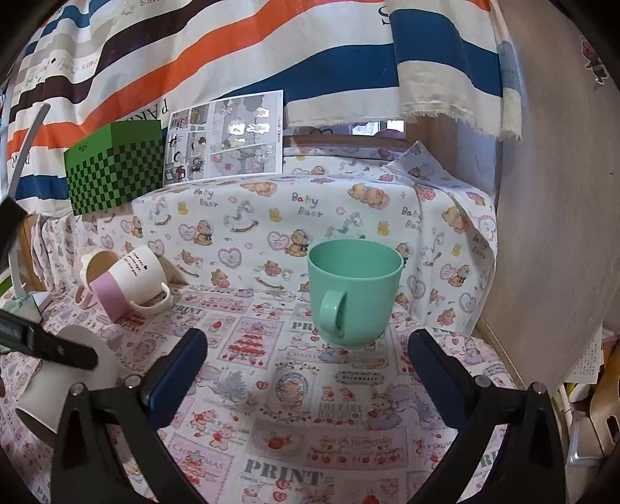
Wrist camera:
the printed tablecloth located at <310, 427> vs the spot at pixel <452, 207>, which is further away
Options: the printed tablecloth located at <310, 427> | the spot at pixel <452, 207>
the spot at pixel <452, 207>
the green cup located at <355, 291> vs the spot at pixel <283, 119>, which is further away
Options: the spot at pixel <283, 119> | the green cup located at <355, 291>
the spot at pixel <283, 119>
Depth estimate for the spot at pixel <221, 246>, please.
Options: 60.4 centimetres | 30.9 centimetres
30.9 centimetres
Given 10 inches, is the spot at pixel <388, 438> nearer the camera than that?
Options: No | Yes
Yes
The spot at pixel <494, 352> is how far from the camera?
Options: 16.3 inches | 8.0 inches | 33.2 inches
8.0 inches
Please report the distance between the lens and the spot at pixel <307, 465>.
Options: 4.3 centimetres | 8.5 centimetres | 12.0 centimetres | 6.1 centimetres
12.0 centimetres
